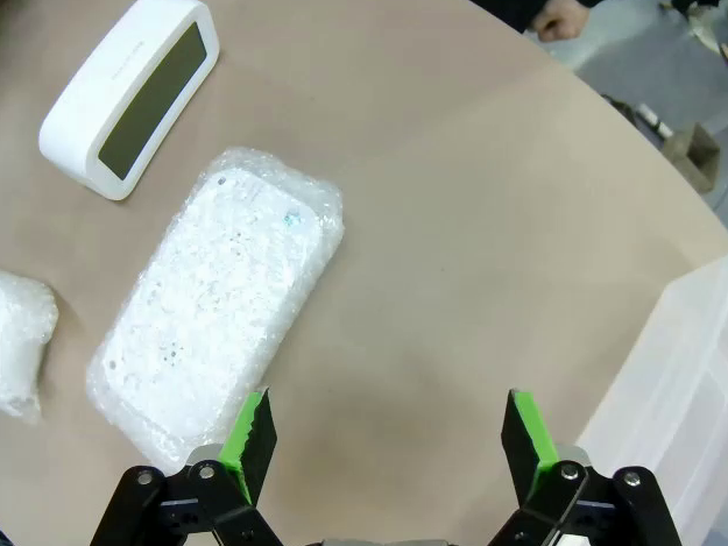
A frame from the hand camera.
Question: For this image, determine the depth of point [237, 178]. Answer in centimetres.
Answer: Somewhere near 23.9 cm.

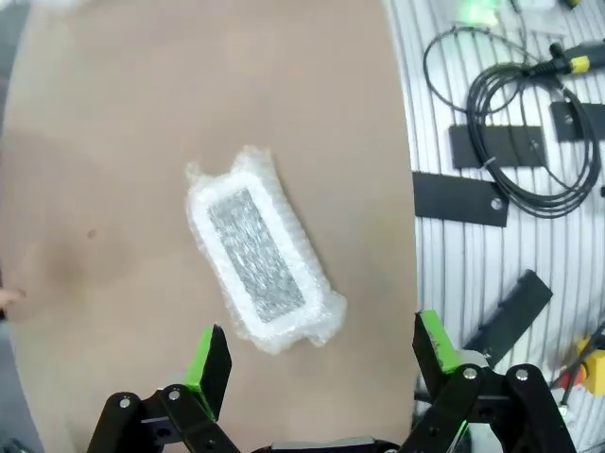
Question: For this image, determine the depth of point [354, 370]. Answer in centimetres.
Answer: Somewhere near 32.5 cm.

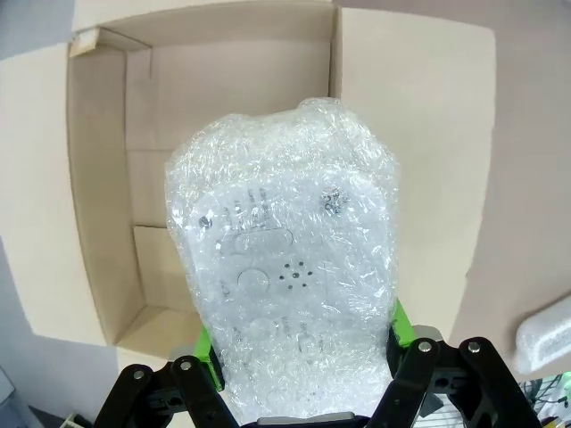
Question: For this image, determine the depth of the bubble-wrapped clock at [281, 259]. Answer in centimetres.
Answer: Somewhere near 10.5 cm.

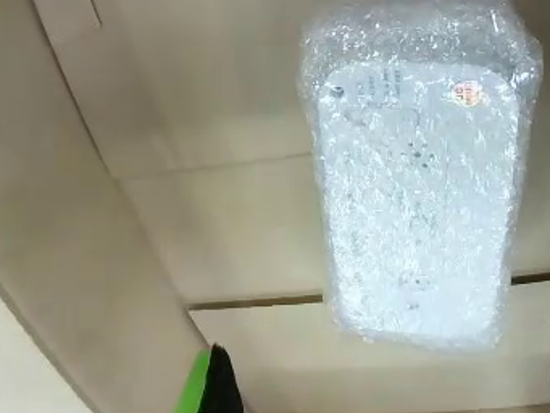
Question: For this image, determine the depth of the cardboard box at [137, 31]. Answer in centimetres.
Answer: Somewhere near 26.5 cm.

